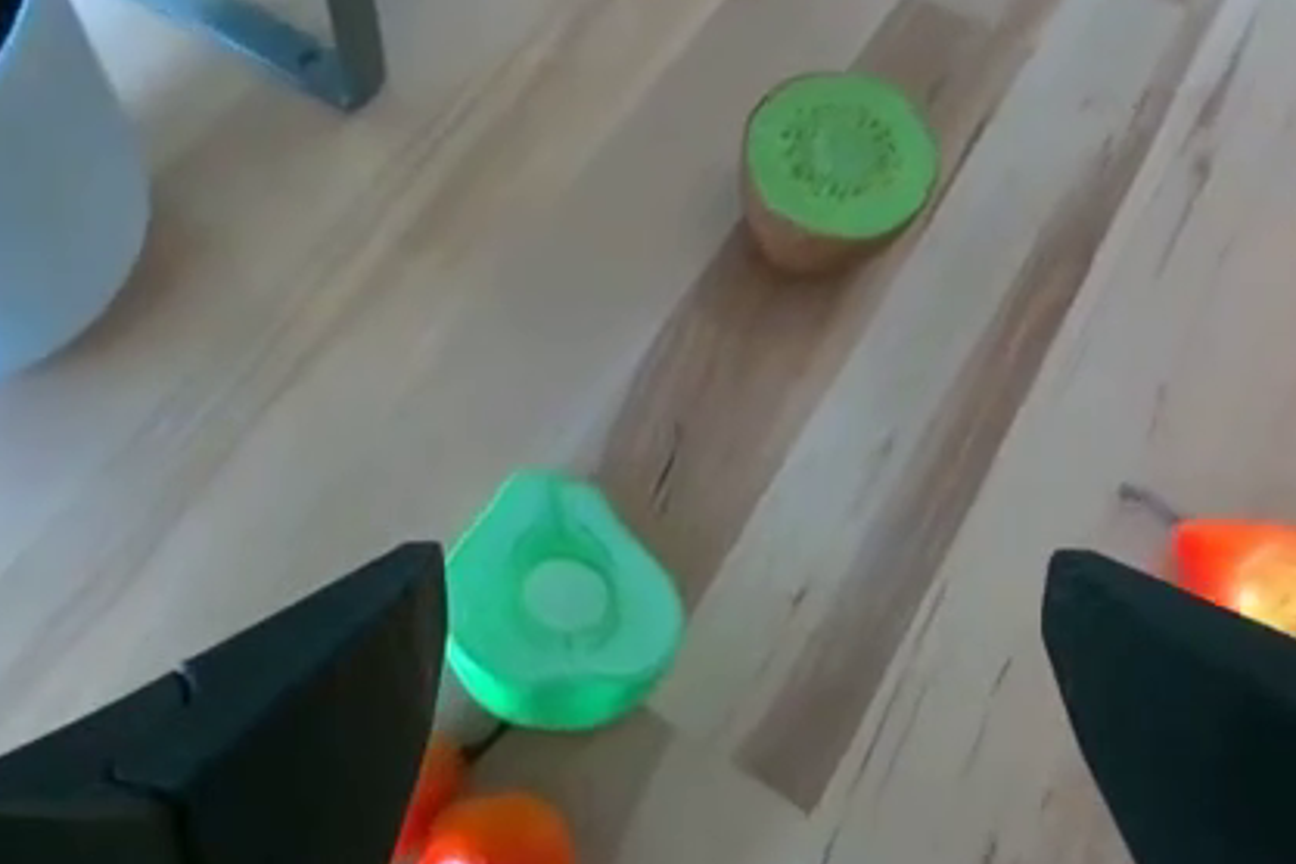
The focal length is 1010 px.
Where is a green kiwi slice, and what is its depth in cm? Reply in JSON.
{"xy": [840, 153], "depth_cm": 24.2}
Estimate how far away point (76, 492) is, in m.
0.224
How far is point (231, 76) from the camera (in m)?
0.275
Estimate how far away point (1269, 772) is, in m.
0.072
